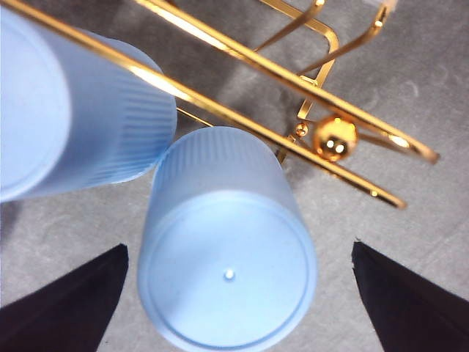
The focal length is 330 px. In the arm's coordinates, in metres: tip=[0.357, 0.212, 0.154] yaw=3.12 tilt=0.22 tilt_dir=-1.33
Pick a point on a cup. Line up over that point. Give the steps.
Cup: pixel (228, 272)
Where the gripper would land: (243, 254)
Offset right in the picture ≈ -0.004 m
Offset up in the picture ≈ 0.003 m
Picture right, in the arm's axes = (cos(yaw), sin(yaw)) = (cos(3.12), sin(3.12)) = (-1.000, 0.022)
Picture up, in the arm's axes = (-sin(yaw), cos(yaw)) = (-0.022, -1.000)
Move = offset right * picture right + offset up * picture up = -0.004 * (-1.000, 0.022) + 0.003 * (-0.022, -1.000) = (0.004, -0.003) m
Goal = tip + move = (0.357, 0.212) + (0.004, -0.003) = (0.361, 0.209) m
Distance to move = sqrt(0.004^2 + (-0.003)^2) = 0.005 m
Already lined up (within 0.02 m)? 0.005 < 0.02, so yes
